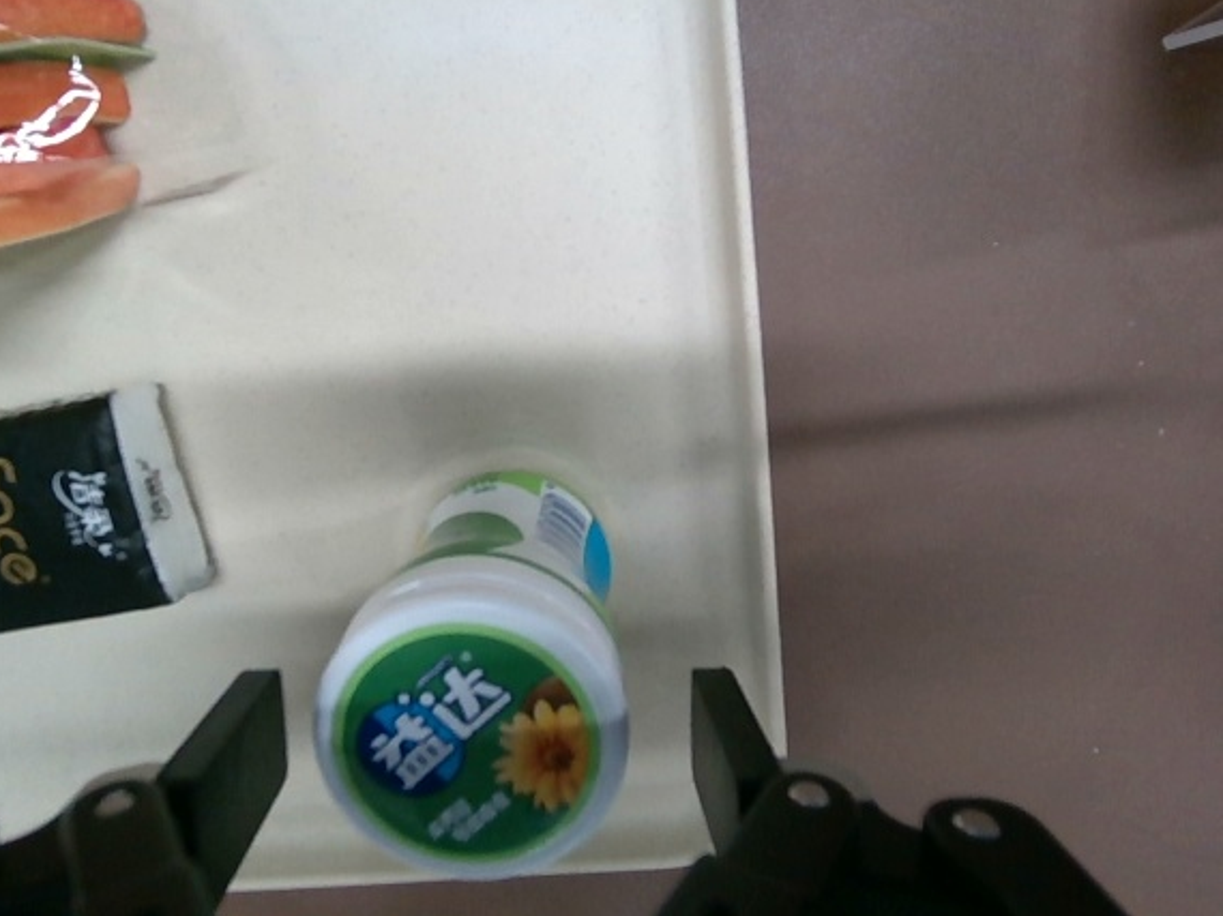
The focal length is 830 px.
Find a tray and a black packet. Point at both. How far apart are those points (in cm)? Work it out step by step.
Tray: at (494, 211), depth ≈ 20.1 cm
Black packet: at (33, 513), depth ≈ 19.4 cm
Difference across the image ≈ 13.1 cm
Depth difference = 20.1 - 19.4 = 0.7 cm
Total distance = √(difference across the image² + depth difference²) = √(13.1² + 0.7²) = 13.1 cm
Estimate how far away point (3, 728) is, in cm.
23.7
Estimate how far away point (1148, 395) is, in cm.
20.1
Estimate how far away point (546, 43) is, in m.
0.193
